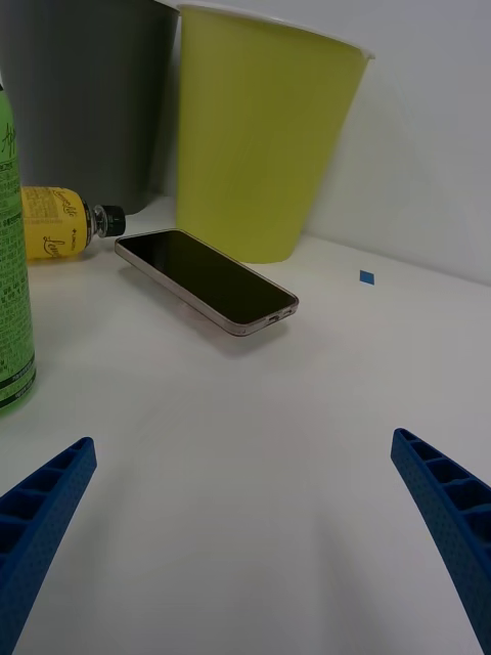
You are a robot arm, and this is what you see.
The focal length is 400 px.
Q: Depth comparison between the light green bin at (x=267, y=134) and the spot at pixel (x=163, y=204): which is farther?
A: The spot at pixel (x=163, y=204).
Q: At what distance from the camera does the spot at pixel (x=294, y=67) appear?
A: Approximately 352 mm.
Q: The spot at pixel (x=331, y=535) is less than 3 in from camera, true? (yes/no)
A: No.
